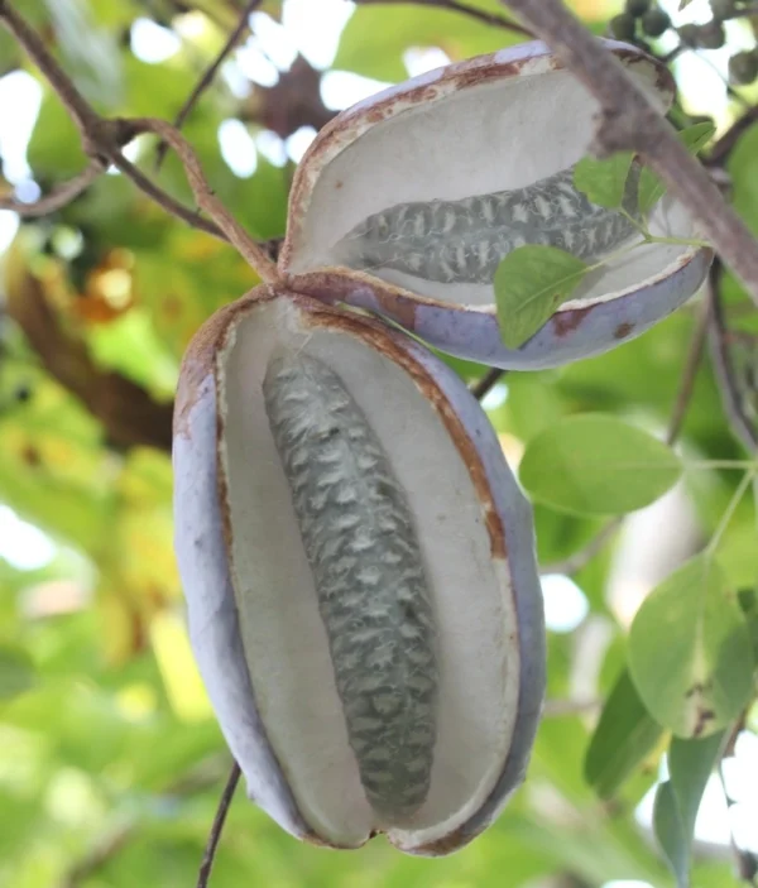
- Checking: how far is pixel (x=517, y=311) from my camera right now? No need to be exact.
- From the lens, pixel (x=517, y=311) is about 0.26 m away.
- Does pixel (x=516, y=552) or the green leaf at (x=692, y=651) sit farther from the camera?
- Given pixel (x=516, y=552) and the green leaf at (x=692, y=651), the farther one from the lens is the green leaf at (x=692, y=651).
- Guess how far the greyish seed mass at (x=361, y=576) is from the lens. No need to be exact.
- The camera depth at the greyish seed mass at (x=361, y=576) is 0.27 m.
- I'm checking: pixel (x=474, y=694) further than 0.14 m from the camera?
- Yes
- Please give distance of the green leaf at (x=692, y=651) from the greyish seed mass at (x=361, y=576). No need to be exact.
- In the real scene, the green leaf at (x=692, y=651) and the greyish seed mass at (x=361, y=576) are separated by 0.08 m, point to point.
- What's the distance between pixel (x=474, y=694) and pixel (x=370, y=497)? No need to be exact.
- The vector from pixel (x=474, y=694) to pixel (x=370, y=497) has a length of 0.03 m.
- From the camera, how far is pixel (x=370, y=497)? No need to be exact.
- Seen from the camera, pixel (x=370, y=497) lies at a depth of 0.27 m.
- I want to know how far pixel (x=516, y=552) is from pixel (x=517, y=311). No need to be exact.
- Between pixel (x=516, y=552) and pixel (x=517, y=311), the distance is 0.04 m.
